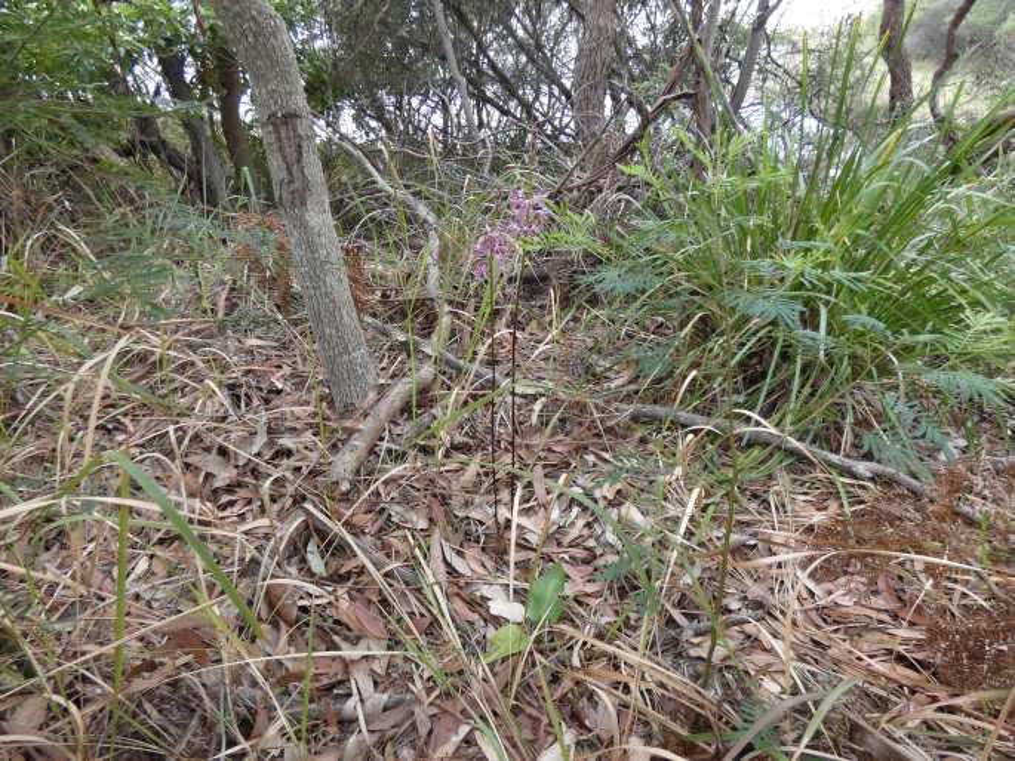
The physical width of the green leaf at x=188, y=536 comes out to 0.5 inches.
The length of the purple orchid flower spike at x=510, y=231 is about 6.8 inches.
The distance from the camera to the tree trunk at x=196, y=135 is 107.6 inches.
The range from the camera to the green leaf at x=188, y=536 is 27.0 inches.
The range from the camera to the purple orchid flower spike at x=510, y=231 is 40.9 inches.
